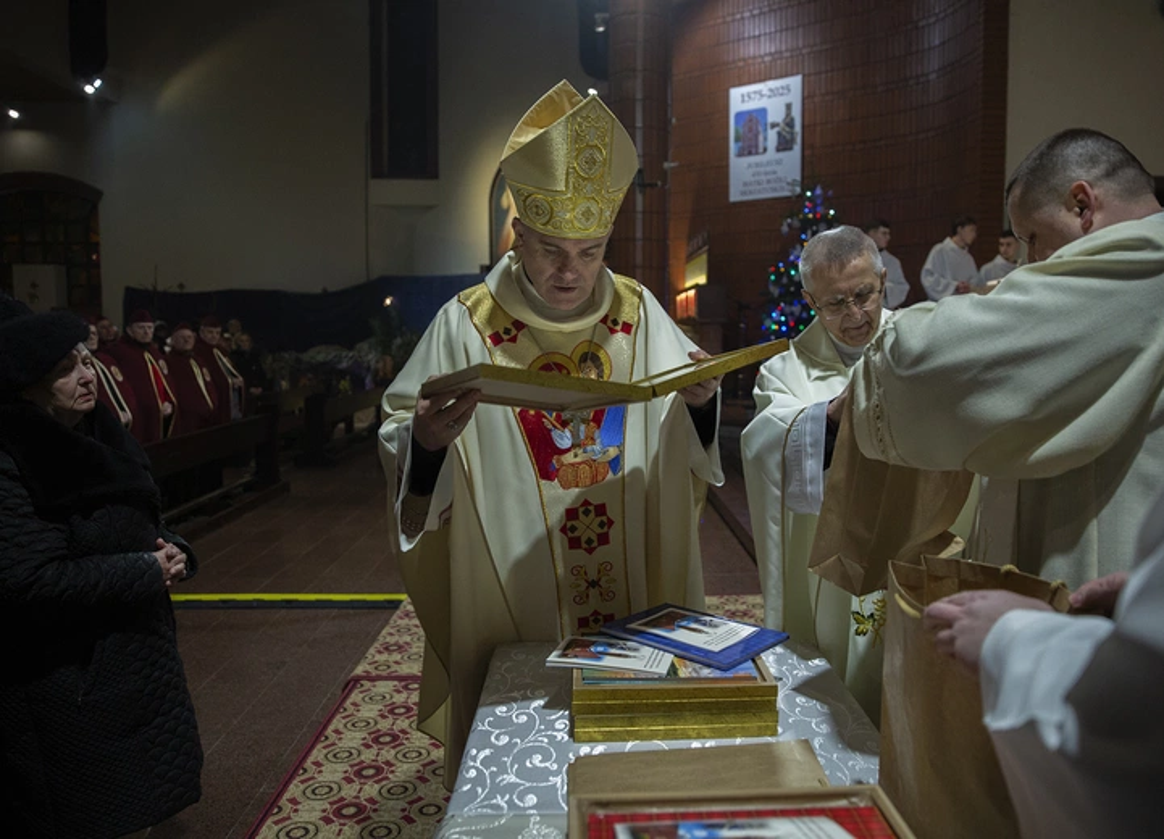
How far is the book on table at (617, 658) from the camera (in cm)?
155.4
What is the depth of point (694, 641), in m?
1.648
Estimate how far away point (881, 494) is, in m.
1.605
